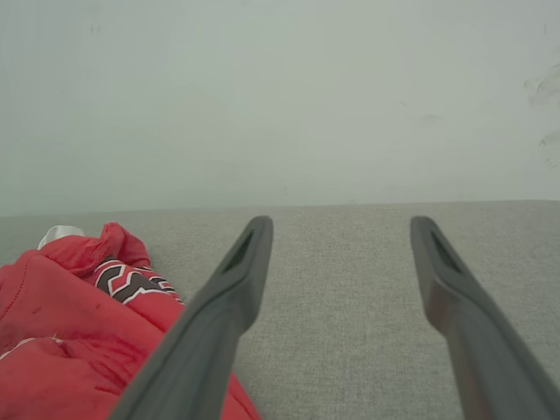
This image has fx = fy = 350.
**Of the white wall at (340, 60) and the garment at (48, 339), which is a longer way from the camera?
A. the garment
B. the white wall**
B.

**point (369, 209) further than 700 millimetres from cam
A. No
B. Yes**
A.

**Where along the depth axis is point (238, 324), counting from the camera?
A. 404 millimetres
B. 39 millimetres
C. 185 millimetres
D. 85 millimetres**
D.

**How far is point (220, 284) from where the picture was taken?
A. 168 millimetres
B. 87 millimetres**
B.

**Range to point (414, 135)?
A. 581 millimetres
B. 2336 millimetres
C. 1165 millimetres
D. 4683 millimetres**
A.

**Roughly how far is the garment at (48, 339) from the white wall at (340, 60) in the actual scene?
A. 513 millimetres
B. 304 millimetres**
A.

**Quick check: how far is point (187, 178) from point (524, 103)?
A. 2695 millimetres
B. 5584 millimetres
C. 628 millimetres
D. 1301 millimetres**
C.

